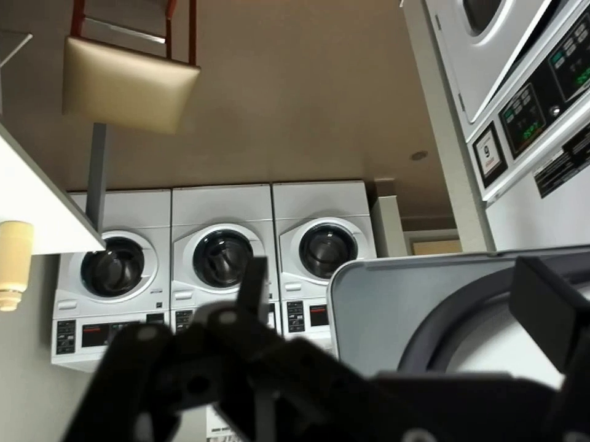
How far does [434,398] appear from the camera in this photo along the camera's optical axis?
0.090 meters

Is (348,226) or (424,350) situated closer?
(424,350)

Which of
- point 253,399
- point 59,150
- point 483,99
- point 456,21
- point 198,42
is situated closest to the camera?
point 253,399

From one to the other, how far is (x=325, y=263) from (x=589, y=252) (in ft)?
10.645

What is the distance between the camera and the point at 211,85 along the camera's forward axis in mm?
2541

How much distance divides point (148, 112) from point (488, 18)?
108.8 cm

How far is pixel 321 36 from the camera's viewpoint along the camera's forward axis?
223.4 centimetres

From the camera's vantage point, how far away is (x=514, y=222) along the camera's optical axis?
3.544 ft

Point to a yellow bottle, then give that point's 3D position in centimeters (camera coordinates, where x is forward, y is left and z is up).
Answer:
(11,264), at (156.7, 97.0, -15.1)

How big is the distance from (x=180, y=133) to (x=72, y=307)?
1.553 m

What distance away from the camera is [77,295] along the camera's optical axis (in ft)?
11.133

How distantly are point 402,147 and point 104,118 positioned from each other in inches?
88.31

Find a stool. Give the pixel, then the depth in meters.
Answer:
[128,86], 1.450 meters

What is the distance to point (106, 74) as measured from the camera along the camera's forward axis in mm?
1399

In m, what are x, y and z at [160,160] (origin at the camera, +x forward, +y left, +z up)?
(3.286, 0.971, 0.439)

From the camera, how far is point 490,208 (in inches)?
46.66

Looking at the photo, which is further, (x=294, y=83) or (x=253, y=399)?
(x=294, y=83)

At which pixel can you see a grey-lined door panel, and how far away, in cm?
(380, 307), 28.6 cm

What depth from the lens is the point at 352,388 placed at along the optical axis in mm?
84

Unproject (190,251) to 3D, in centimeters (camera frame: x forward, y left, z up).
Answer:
(349.0, 80.6, -23.4)
